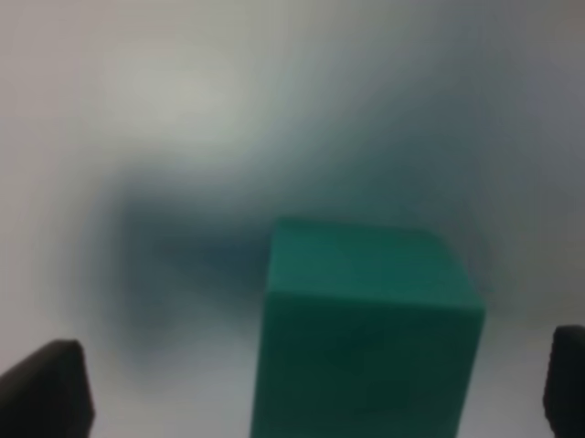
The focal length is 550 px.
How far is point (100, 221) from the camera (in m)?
0.154
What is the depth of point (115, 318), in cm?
16.3
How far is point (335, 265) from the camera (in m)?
0.121
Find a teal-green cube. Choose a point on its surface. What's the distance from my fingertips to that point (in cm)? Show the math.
Where the fingertips would meet: pixel (312, 363), depth ≈ 12.0 cm
Teal-green cube: pixel (372, 324), depth ≈ 10.8 cm
Forward = object depth - fingertip depth = 10.8 - 12.0 = -1.2 cm
Right of the fingertips ≈ 1.1 cm
Down from the fingertips ≈ -1.1 cm
Straight-line distance = √(forward² + right² + down²) = √((-1.2)² + 1.1² + (-1.1)²) = 2.0 cm
